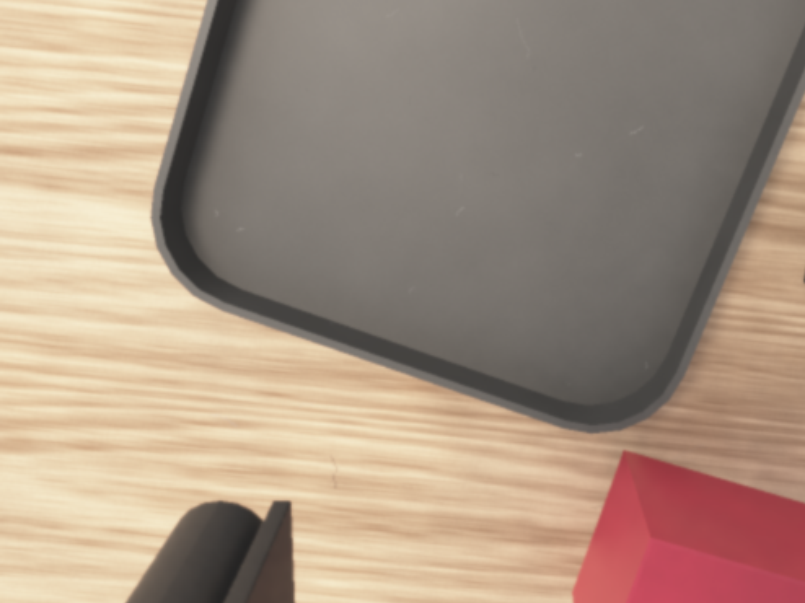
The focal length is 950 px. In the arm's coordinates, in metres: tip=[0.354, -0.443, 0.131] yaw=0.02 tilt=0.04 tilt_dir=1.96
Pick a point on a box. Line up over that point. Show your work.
Box: pixel (708, 582)
Spot straight below the gripper: (533, 278)
Offset right in the image ≈ 0.045 m
Offset up in the image ≈ -0.065 m
Image right, in the arm's axes = (cos(yaw), sin(yaw)) = (cos(0.02), sin(0.02)) = (1.000, 0.020)
Image up, in the arm's axes = (-sin(yaw), cos(yaw)) = (-0.020, 1.000)
Move = offset right * image right + offset up * image up = 0.045 * (1.000, 0.020) + (-0.065) * (-0.020, 1.000) = (0.046, -0.064) m
Goal = tip + move = (0.354, -0.443) + (0.046, -0.064) = (0.400, -0.507) m
Length of the move = sqrt(0.046^2 + (-0.064)^2) = 0.079 m
Already lined up (within 0.02 m)? 0.079 >= 0.02, so no
